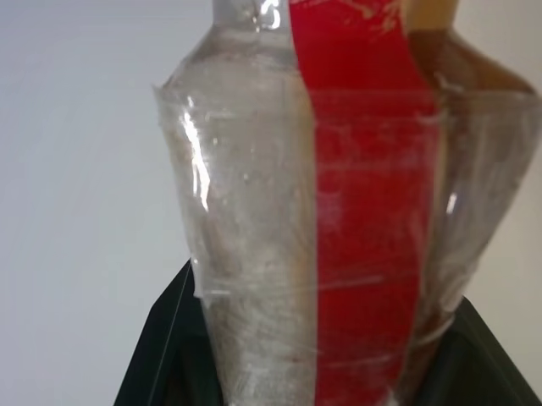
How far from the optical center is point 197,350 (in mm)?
63

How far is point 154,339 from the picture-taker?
6.3 centimetres

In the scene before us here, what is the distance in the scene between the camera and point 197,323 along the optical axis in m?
0.064

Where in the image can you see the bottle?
[340, 211]

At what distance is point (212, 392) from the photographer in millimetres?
63

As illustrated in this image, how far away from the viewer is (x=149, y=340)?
6.4 centimetres

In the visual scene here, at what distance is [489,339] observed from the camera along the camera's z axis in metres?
0.069

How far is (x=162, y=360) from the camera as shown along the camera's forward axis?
2.35 inches

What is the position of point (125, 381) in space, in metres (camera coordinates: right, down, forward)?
(-0.026, 0.032, 0.059)

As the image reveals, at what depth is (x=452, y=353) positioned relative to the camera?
6.8 cm
